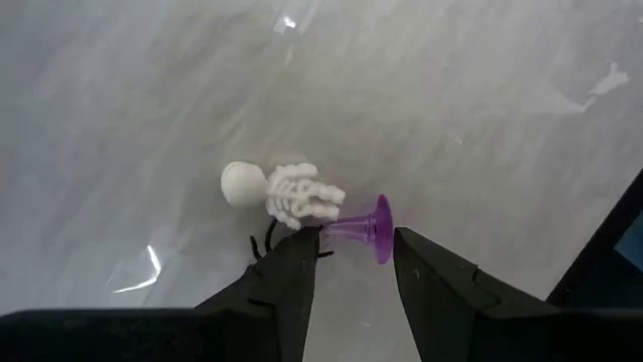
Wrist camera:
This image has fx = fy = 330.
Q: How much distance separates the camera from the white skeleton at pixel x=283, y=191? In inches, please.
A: 3.5 inches.
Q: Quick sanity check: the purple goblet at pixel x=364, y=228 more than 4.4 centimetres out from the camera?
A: Yes.
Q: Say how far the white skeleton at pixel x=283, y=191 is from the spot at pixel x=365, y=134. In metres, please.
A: 0.031 metres.
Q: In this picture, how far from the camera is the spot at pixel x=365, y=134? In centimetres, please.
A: 10.1 centimetres.
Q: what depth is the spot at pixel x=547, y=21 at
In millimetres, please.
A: 105 millimetres.
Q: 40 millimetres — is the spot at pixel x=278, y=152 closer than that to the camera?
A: No.
